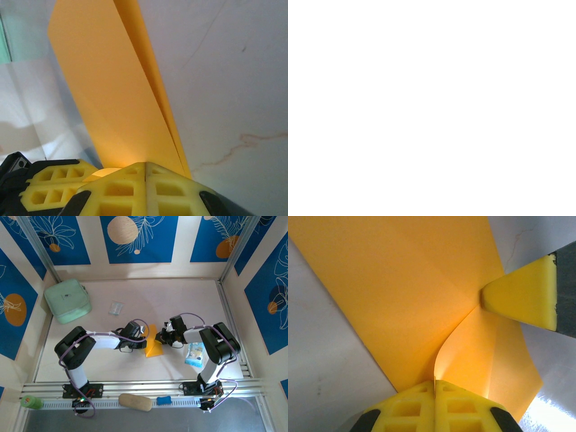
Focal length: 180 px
Determine how far the end effector tips are from the sheet at [401, 297]. In inches, please.
Roughly 2 in

